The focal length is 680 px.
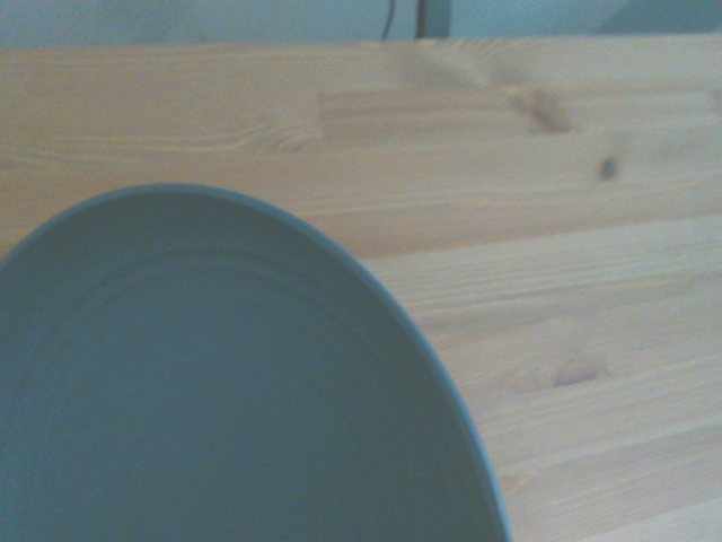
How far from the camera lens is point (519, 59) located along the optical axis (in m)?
0.62

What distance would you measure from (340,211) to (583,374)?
0.21 metres

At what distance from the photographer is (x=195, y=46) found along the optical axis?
0.52 metres

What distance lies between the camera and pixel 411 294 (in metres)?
0.49

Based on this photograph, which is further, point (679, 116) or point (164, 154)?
point (679, 116)

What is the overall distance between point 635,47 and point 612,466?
42.4 cm

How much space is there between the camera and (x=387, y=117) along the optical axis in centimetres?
54.8

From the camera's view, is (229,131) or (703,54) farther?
(703,54)

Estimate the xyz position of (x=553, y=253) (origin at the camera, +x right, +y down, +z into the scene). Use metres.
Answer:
(0.151, -0.014, 0.540)

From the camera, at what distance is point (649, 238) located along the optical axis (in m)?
0.58

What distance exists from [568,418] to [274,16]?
2.288ft

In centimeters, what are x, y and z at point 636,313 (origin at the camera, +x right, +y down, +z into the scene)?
(21.8, 3.3, 54.4)

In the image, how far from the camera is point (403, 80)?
0.57 meters

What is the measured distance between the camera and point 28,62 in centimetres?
47.7

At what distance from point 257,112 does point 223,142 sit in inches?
1.53

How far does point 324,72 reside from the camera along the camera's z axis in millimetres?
545

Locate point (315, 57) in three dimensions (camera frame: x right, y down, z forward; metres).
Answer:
(-0.036, -0.171, 0.548)

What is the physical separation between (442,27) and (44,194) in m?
0.42

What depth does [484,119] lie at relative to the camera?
1.902 feet

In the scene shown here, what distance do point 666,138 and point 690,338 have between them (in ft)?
0.65

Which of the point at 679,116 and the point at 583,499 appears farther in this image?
the point at 679,116
